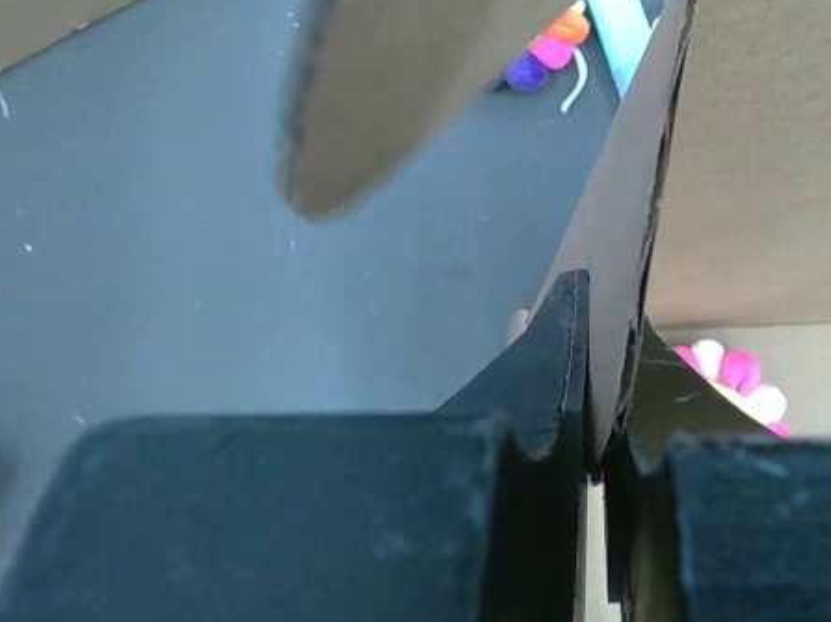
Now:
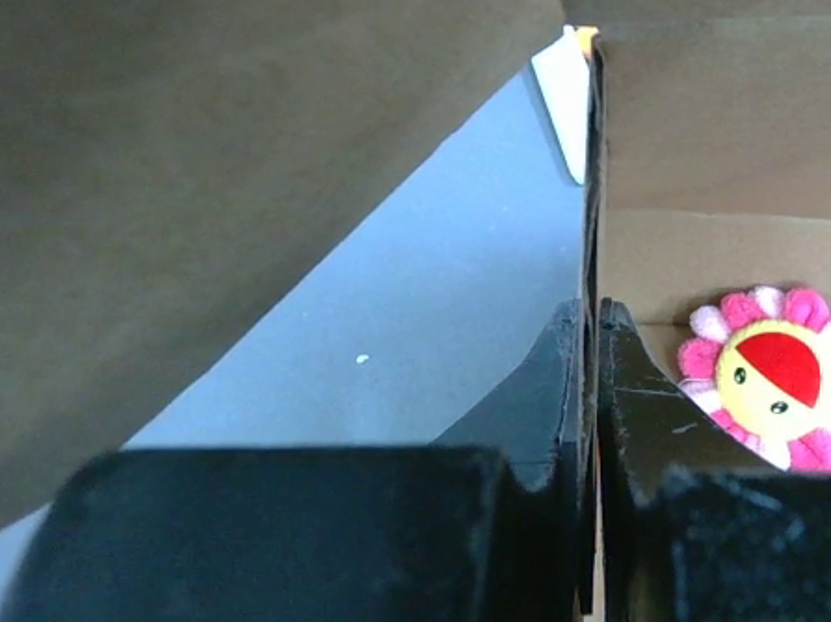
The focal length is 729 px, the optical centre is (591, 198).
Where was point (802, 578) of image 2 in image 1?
on the gripper
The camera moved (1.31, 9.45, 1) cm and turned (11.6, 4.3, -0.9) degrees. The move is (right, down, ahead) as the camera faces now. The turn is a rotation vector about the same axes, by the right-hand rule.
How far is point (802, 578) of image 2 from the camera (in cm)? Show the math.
In image 1: it moves with the camera, so can't triangulate
Depth by eye ≈ 3.0 cm
